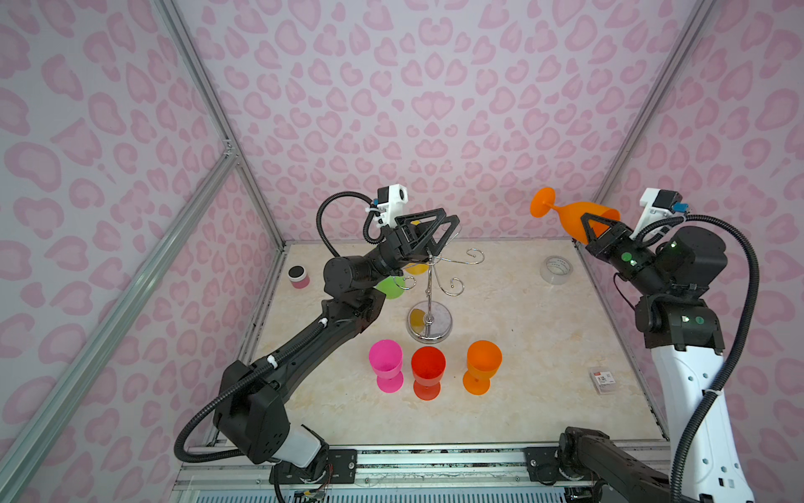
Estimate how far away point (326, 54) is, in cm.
79.0
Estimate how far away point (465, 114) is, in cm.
90.2
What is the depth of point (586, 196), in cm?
111.6
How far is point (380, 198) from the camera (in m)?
0.559
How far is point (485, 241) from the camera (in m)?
1.227
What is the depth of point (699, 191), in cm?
75.2
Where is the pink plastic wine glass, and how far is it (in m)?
(386, 357), 0.793 m
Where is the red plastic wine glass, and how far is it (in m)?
(428, 363), 0.752 m
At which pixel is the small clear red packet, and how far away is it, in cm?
(604, 382), 85.3 cm
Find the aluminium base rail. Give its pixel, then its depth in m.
(502, 474), 0.739 m
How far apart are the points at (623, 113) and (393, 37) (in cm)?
67.3
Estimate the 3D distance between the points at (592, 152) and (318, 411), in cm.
111.5
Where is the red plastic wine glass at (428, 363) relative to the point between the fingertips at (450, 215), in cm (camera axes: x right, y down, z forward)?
-2.4, 31.4, 24.3
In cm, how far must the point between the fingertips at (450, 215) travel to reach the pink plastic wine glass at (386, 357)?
44.1
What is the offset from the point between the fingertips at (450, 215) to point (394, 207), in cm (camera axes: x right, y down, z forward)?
-9.3, -2.1, 3.8
